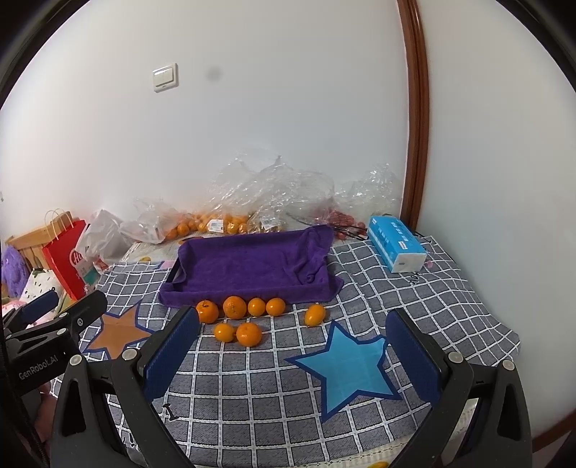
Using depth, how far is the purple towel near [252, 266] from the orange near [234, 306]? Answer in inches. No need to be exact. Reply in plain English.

Straight line: 6 inches.

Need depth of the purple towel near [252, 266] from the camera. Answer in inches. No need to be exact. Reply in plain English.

It's about 20 inches away.

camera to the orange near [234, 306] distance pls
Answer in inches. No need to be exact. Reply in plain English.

Approximately 14 inches.

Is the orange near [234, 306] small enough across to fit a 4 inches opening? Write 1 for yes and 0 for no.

1

